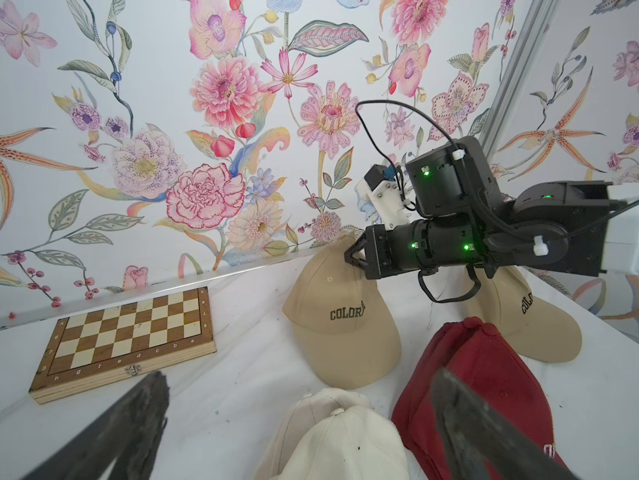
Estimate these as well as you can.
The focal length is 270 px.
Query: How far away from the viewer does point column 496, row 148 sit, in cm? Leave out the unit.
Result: 79
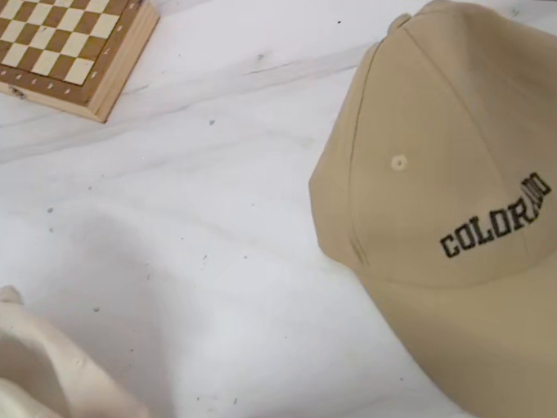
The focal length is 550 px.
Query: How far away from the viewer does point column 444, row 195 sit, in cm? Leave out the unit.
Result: 30
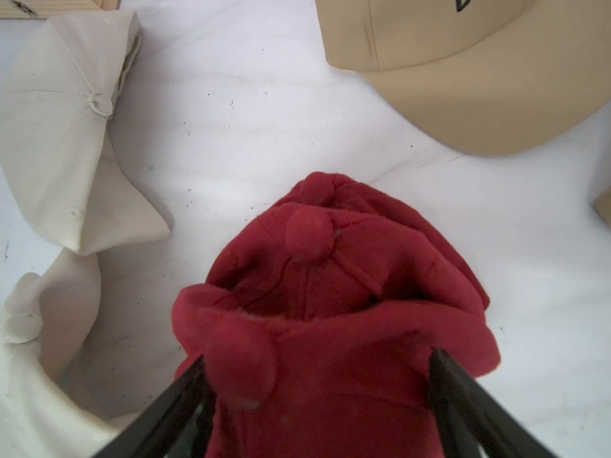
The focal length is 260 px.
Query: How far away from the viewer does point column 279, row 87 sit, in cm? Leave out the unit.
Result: 22
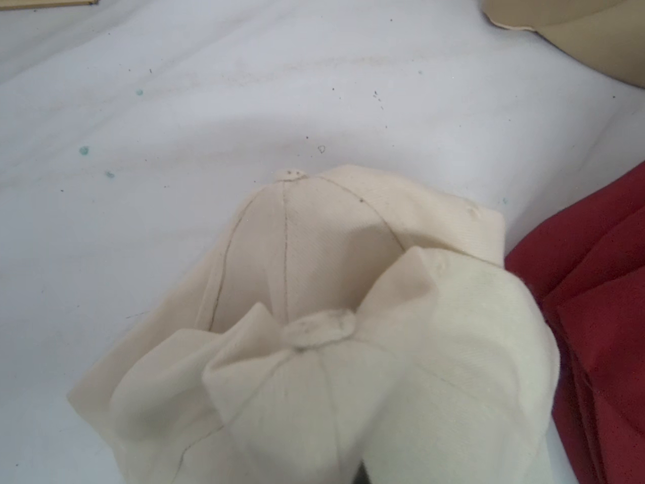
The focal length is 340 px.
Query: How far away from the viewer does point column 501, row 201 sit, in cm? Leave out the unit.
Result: 21
